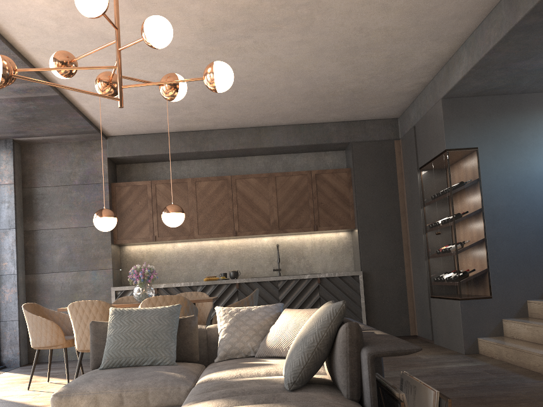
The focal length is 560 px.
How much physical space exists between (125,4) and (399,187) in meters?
4.70

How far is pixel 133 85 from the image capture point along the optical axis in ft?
11.7

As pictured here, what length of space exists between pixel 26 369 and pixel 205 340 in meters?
3.87

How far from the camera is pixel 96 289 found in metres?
7.50

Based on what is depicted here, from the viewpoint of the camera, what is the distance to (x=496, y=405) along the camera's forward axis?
11.8 ft

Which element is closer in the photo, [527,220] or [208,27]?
[208,27]

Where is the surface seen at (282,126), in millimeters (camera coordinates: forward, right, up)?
(7886, 156, 1076)

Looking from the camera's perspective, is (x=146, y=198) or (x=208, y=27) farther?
(x=146, y=198)

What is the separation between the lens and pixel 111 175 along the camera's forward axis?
7.92m

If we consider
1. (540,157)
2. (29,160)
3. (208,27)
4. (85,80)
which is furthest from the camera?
(29,160)

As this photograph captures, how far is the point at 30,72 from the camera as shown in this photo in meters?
5.31

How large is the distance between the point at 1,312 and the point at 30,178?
1864 mm

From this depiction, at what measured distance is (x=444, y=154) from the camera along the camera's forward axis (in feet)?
20.4

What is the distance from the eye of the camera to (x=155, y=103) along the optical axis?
21.6 ft

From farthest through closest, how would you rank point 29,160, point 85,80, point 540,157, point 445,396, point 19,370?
point 29,160 → point 19,370 → point 540,157 → point 85,80 → point 445,396

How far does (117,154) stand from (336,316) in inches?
229

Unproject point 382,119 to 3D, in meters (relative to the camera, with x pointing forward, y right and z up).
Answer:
(7.93, 1.54, 1.16)

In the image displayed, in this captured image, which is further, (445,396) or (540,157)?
(540,157)

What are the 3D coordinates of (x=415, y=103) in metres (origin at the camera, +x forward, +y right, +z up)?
(7.14, 1.80, 1.24)

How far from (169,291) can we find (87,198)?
5.68 ft

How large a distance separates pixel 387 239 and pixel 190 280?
285 cm

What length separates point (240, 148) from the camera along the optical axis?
7.83 meters

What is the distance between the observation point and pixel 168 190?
25.8 ft
